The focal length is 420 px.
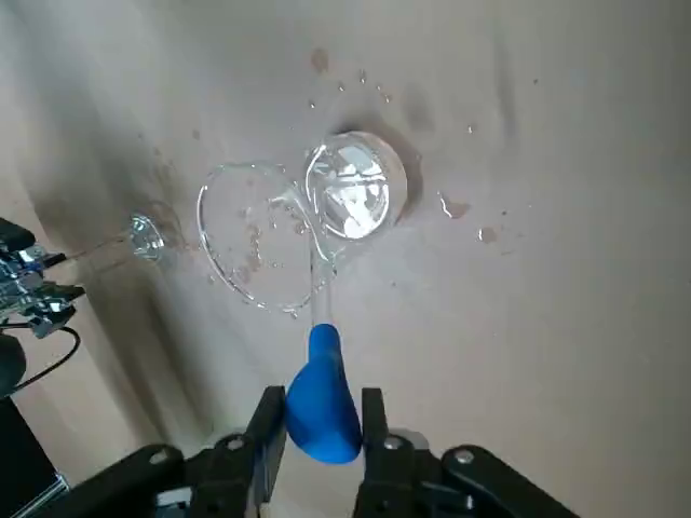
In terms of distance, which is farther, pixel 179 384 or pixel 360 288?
pixel 179 384

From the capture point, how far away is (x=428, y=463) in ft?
0.349

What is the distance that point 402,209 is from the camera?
31.3 cm

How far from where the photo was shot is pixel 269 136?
35.3 cm

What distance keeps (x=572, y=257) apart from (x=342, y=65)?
0.203 m

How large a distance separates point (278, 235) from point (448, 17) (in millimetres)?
228

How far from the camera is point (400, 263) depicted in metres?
0.337

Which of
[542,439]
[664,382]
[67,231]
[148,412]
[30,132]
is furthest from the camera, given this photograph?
[148,412]

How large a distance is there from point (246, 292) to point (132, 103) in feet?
0.748

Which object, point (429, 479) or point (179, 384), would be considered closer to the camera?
point (429, 479)

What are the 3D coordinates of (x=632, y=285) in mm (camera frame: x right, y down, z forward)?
(175, 15, 255)

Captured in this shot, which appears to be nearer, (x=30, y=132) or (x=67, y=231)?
(x=30, y=132)

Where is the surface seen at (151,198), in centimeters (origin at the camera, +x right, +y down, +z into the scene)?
(-22.2, -7.1, 47.3)

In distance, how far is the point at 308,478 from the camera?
0.543 metres

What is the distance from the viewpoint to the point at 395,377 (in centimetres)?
38.9

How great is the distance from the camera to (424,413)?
0.390 meters

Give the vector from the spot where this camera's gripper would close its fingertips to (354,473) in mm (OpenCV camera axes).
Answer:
(18, 193, 328)

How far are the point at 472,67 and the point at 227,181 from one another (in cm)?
24.5

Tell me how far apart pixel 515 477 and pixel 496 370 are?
0.252m

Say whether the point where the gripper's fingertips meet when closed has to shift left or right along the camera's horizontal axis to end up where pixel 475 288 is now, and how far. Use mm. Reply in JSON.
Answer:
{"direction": "right", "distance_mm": 104}

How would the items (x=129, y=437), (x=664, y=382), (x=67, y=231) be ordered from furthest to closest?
(x=129, y=437)
(x=67, y=231)
(x=664, y=382)

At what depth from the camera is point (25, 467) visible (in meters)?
1.299

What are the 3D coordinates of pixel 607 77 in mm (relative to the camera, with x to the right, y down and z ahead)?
(139, -98, 221)

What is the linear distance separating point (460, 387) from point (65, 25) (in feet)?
1.742

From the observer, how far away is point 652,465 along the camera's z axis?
0.967 ft

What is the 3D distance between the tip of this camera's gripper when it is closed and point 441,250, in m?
0.187

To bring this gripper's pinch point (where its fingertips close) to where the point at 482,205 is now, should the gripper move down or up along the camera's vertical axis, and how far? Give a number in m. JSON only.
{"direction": "up", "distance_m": 0.092}
